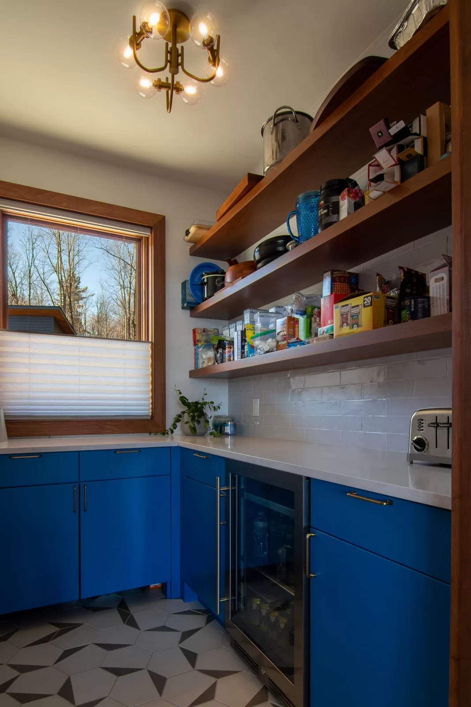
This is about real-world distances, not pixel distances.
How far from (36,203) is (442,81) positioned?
2429mm

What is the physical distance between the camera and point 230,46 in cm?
201

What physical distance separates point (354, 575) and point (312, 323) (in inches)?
44.8

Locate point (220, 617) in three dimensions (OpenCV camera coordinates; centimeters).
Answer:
(-7, 125, 204)

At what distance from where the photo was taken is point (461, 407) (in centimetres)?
74

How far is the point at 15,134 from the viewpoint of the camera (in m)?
2.71

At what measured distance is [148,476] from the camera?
2473 mm

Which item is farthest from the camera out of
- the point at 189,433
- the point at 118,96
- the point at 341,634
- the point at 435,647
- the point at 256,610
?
the point at 189,433

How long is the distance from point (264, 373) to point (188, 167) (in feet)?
5.14

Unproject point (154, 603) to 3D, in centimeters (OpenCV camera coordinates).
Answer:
(-46, 143, 247)

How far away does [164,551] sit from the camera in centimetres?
249

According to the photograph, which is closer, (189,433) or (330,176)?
(330,176)

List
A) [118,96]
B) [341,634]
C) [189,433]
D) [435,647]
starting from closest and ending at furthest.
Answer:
[435,647] → [341,634] → [118,96] → [189,433]

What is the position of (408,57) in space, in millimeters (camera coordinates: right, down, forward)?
(531, -910, 1327)

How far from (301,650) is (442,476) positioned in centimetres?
73

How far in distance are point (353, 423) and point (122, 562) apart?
1.48 meters

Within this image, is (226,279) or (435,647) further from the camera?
(226,279)

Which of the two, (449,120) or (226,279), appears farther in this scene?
(226,279)

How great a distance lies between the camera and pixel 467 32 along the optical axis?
75 cm

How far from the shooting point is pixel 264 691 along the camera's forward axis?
167cm

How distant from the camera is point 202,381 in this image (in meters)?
3.27

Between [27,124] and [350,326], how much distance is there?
7.66 feet

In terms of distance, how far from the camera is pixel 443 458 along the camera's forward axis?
130 centimetres
